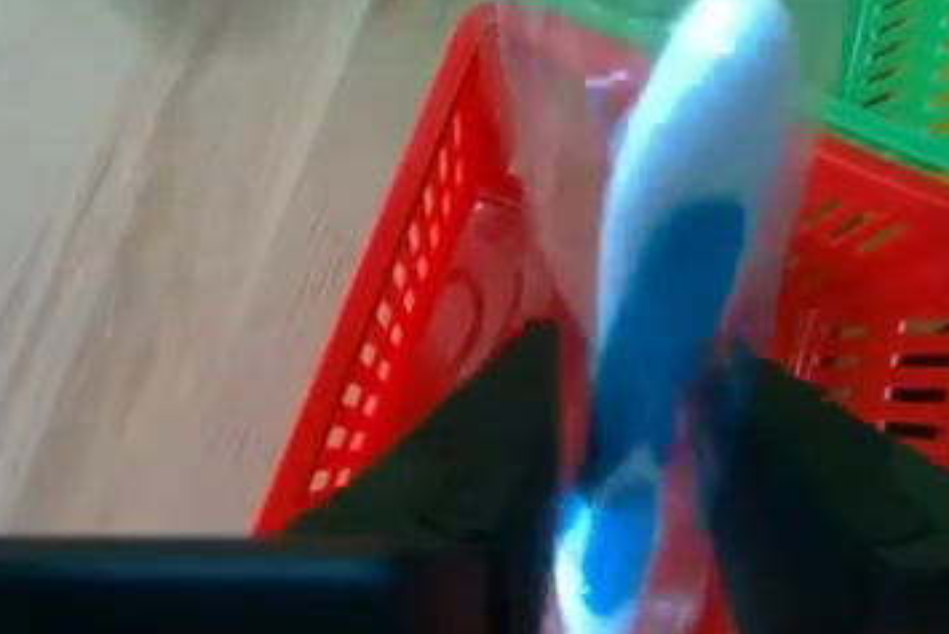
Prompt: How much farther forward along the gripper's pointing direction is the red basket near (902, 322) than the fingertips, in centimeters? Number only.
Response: 6

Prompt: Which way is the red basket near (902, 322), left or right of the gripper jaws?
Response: right

